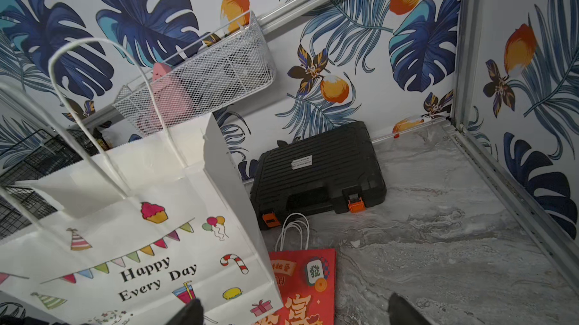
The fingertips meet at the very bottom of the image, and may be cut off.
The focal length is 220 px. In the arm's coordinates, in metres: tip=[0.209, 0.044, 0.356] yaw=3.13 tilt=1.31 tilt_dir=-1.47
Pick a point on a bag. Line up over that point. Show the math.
Bag: at (112, 262)
Where the gripper would land: below the image
Offset right in the image: about -0.221 m
Offset up in the image: about 0.077 m
Image right, in the arm's axes = (cos(yaw), sin(yaw)) = (cos(3.13), sin(3.13)) = (-1.000, 0.012)
Image up, in the arm's axes = (-sin(yaw), cos(yaw)) = (-0.012, -1.000)
Move = offset right * image right + offset up * image up = -0.221 * (-1.000, 0.012) + 0.077 * (-0.012, -1.000) = (0.220, -0.080) m
New position = tip + move = (0.209, 0.044) + (0.220, -0.080) = (0.429, -0.036) m
Distance to move = sqrt(0.220^2 + (-0.080)^2) = 0.234 m
Already lined up (within 0.02 m)? 0.234 >= 0.02, so no
